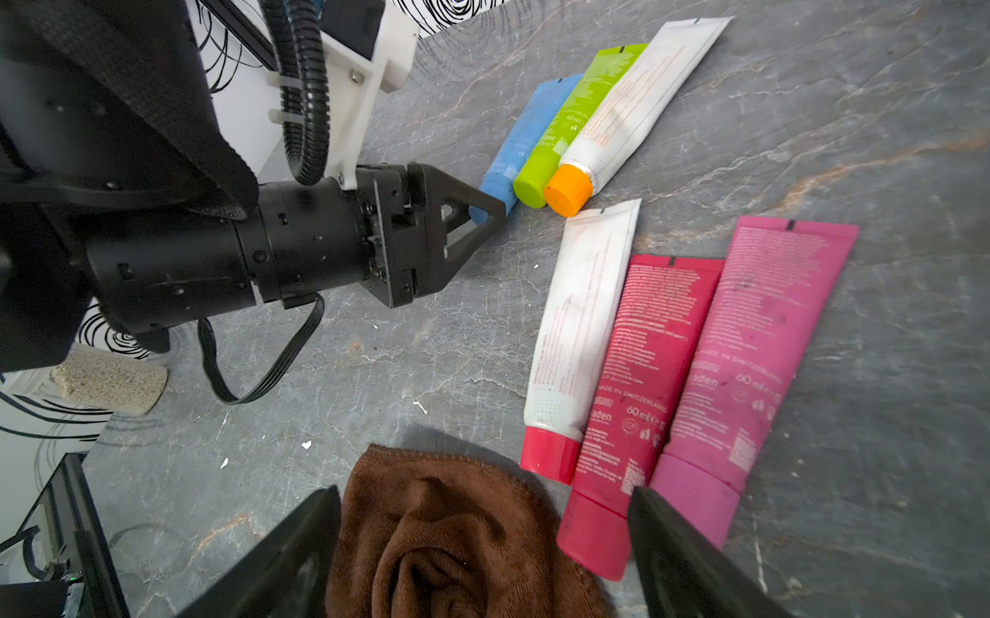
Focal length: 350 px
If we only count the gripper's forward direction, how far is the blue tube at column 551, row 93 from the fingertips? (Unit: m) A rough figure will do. I'd say 0.28 meters.
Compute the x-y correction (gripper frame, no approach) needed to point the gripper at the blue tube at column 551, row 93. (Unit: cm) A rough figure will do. Aligning the claw with the blue tube at column 551, row 93 in the tool frame takes 5 centimeters to the right and 11 centimeters up.
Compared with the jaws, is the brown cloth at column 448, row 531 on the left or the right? From what I can see, left.
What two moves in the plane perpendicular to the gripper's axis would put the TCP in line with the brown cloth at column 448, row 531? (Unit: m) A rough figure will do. To center the brown cloth at column 448, row 531 on the tool axis, the gripper moves 0.02 meters to the left and 0.09 meters down.
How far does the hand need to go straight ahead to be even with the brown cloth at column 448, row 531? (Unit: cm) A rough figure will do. The brown cloth at column 448, row 531 is 5 centimeters ahead.
